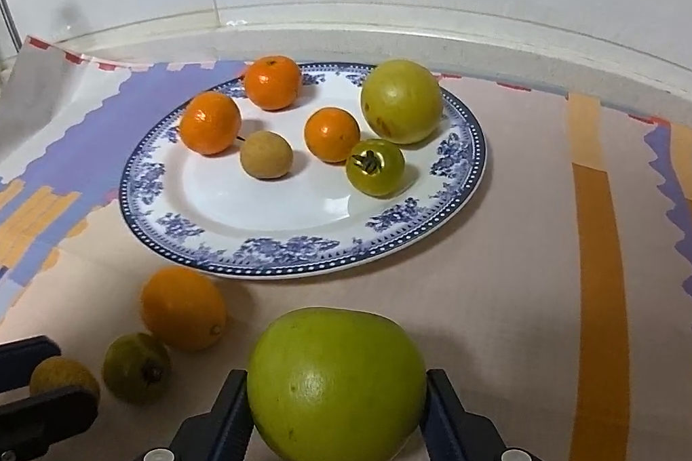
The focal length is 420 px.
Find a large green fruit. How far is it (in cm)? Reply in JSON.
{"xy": [336, 382], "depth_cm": 9.0}
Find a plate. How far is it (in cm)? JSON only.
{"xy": [193, 208], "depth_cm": 21.6}
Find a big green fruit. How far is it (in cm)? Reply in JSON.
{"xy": [399, 92], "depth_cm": 21.1}
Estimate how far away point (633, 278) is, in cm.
16.5
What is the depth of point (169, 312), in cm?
14.7
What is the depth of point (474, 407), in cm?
13.7
